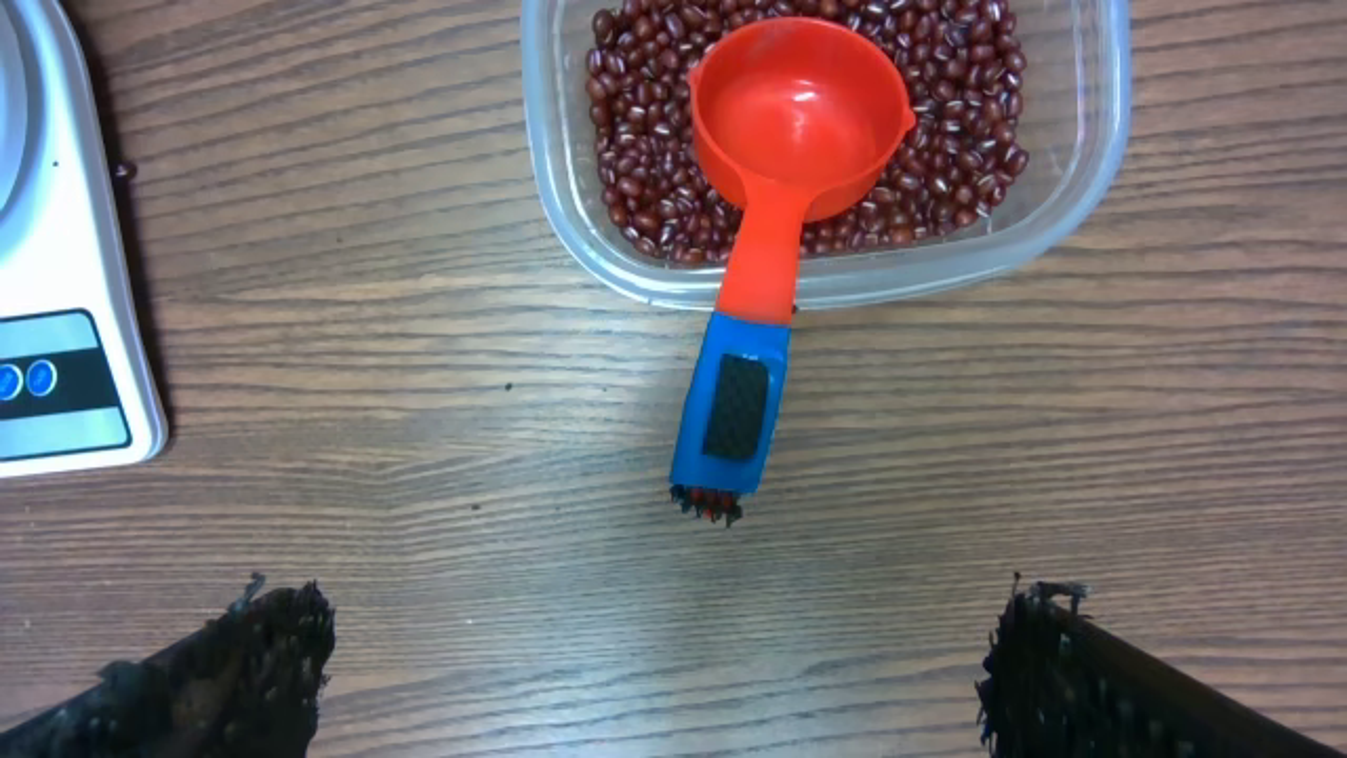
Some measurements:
- width of the blue handle?
- 0.9 in
- depth of the scale
- 10.4 in
- Looking at this picture, how long is the blue handle?
- 1.7 in
- depth from camera for the orange scoop
- 8.9 in
